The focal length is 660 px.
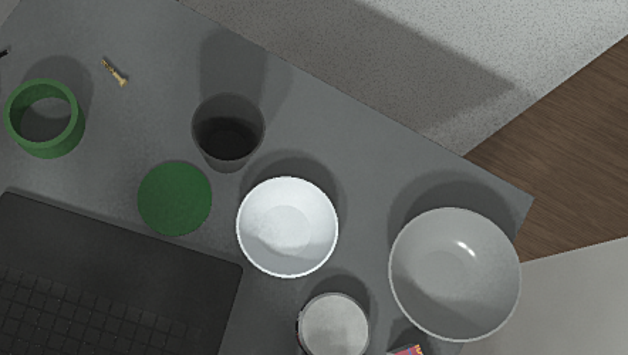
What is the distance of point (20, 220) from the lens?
0.776 m

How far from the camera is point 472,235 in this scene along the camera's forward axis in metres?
0.844

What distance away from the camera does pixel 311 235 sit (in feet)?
2.730

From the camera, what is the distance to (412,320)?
0.780 metres

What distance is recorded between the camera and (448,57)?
1204mm

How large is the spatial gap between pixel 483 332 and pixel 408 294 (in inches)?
3.66

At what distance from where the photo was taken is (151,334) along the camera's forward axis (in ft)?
2.520

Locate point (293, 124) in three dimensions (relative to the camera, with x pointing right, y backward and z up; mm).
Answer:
(-27, -869, 69)

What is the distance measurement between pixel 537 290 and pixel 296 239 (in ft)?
1.405

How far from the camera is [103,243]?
784mm

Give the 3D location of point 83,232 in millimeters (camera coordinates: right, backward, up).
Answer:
(-282, -784, -67)

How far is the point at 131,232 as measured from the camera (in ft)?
2.601
